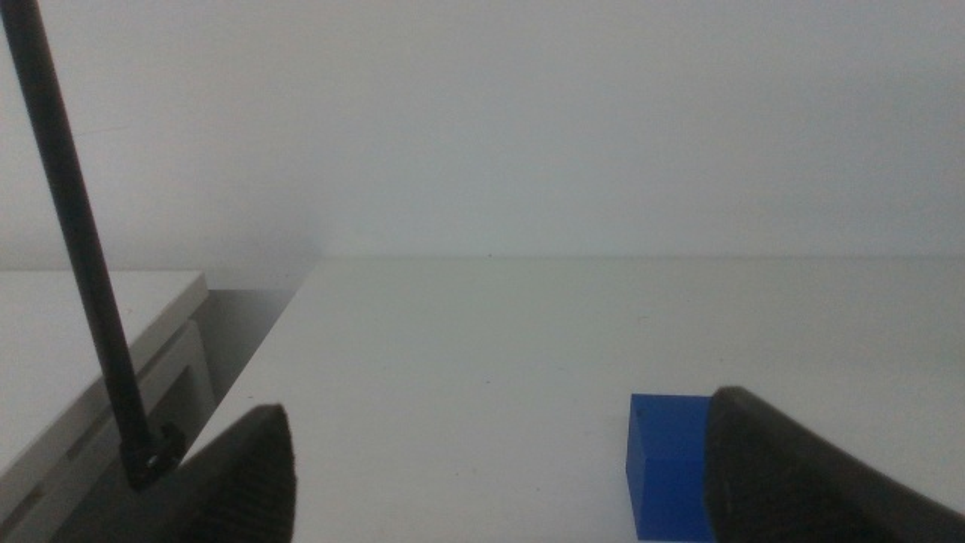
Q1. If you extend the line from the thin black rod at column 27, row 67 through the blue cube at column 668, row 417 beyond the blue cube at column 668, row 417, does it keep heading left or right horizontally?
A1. Right.

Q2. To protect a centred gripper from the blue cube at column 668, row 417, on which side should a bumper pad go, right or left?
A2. Right.

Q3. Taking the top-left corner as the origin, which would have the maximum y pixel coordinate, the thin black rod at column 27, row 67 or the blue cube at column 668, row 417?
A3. The blue cube.

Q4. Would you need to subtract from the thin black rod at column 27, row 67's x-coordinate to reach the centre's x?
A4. No.

